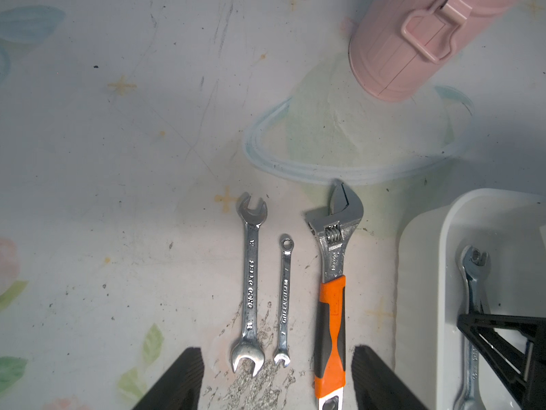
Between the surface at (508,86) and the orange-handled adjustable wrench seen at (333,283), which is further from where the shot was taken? the surface at (508,86)
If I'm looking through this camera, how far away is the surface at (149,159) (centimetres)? approx. 21.5 centimeters
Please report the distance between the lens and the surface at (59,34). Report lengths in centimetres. approx. 21.9 centimeters
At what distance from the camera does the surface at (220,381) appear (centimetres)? approx. 19.8 centimeters
